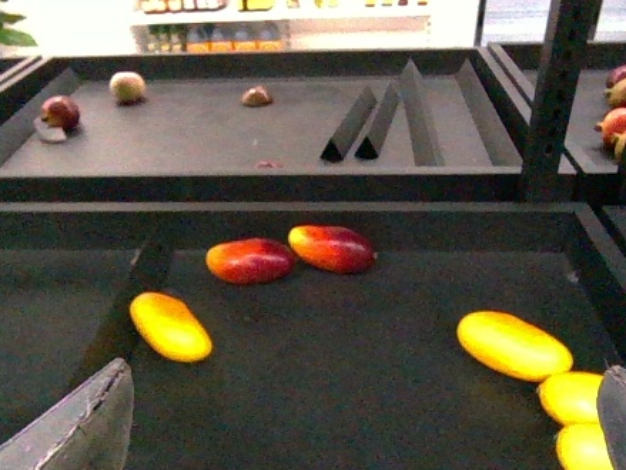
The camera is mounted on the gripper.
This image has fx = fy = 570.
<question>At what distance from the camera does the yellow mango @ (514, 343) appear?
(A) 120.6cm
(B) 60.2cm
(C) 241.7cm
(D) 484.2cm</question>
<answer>(B)</answer>
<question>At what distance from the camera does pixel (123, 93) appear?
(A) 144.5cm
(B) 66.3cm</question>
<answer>(A)</answer>
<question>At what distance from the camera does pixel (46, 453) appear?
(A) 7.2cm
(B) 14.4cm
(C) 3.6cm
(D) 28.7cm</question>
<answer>(A)</answer>
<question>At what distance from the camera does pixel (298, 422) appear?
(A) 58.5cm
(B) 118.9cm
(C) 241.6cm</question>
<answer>(A)</answer>
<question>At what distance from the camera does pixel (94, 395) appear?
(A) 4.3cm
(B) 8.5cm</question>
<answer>(B)</answer>
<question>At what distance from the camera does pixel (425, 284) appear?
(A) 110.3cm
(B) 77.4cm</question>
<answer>(B)</answer>
